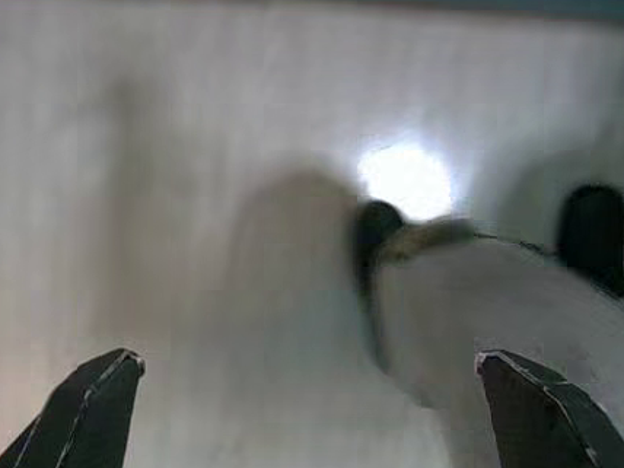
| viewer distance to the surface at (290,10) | 61.4 centimeters |
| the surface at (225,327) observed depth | 66.9 centimeters |
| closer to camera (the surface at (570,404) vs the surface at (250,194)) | The surface at (570,404) |
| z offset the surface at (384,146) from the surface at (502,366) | 52.4 centimeters |
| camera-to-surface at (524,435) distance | 9.8 centimeters |
